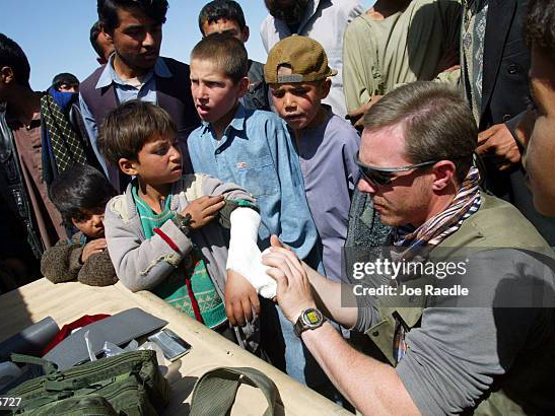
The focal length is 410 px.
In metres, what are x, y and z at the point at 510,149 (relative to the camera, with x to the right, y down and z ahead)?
(1.22, -0.31, 2.15)

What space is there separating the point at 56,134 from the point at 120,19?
0.99 metres

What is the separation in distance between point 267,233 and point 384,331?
116 cm

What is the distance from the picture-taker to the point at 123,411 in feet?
3.61

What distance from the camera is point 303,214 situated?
2.63m

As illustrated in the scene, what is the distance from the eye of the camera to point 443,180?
1.58 meters

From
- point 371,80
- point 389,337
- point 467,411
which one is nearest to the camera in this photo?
point 467,411

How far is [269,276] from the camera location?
5.80 feet

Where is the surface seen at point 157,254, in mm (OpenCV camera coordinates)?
(-572, 221, 1990)

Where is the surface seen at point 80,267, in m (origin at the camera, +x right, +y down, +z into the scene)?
(-1.12, 0.34, 2.37)

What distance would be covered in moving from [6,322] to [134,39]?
1.96 m

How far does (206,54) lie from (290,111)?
659 mm

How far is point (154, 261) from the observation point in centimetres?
199

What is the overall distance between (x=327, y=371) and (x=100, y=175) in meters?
1.99

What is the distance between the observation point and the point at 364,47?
9.77ft

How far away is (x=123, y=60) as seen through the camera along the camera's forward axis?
9.91 ft

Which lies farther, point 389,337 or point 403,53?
point 403,53

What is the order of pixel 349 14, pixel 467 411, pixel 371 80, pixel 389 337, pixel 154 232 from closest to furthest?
1. pixel 467 411
2. pixel 389 337
3. pixel 154 232
4. pixel 371 80
5. pixel 349 14

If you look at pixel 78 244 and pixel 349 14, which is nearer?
pixel 78 244

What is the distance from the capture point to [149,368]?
4.09 ft

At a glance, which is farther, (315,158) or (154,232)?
(315,158)

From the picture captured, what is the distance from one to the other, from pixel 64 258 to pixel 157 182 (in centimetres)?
74

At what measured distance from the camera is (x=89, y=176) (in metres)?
2.67
